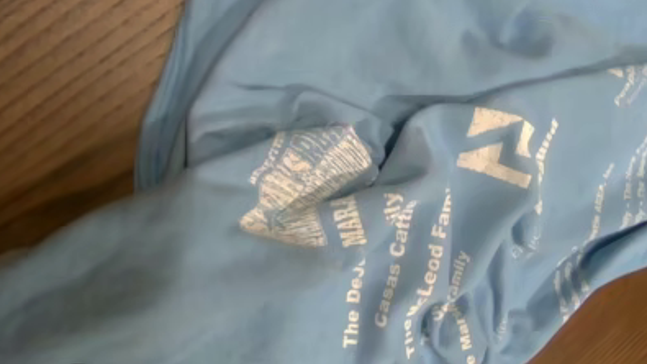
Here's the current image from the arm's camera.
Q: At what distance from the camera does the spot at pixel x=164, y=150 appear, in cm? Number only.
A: 26.2
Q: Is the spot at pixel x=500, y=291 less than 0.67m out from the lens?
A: Yep
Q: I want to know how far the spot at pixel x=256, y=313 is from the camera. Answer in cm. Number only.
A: 24.9
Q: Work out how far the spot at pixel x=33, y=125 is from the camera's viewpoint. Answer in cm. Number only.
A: 24.4
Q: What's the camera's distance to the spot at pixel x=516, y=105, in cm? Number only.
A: 29.9
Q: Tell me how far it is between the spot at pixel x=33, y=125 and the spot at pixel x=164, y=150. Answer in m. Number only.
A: 0.057
